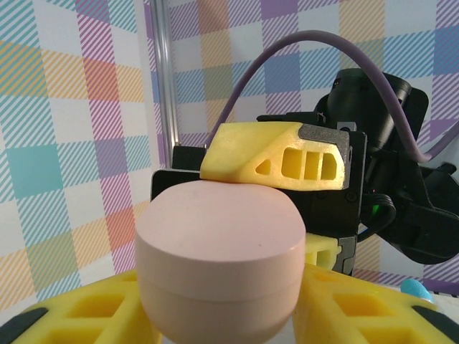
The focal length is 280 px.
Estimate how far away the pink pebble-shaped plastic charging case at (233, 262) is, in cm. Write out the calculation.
Real size ≈ 3.8 cm
Edge pixels: (135, 262), (304, 262)
Size in pixels = 304 - 135 = 169 px
Distance = focal length · real size / size in pixels = 280 · 3.8 / 169 = 6.3 cm
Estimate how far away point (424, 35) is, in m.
0.56
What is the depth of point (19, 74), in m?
0.48
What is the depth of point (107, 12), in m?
0.65
